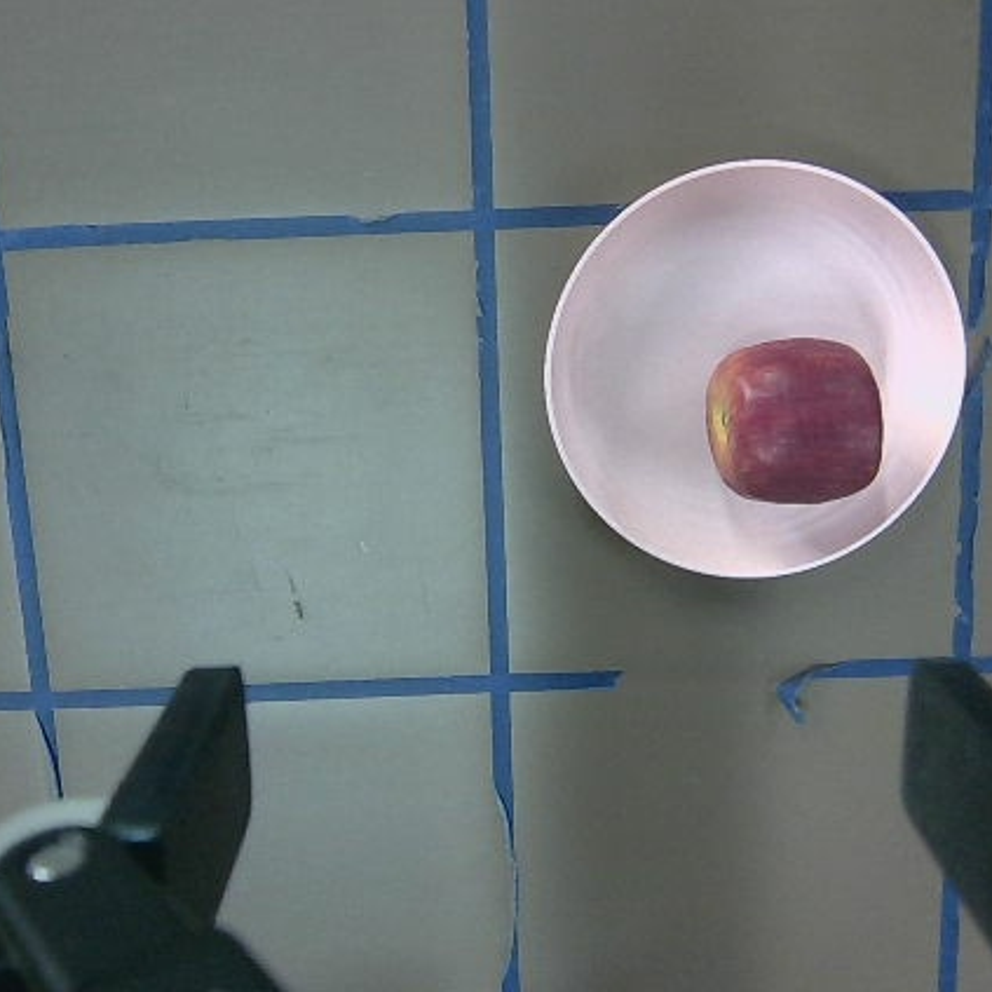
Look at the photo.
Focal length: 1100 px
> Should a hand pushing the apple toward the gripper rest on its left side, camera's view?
no
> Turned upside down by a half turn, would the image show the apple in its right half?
no
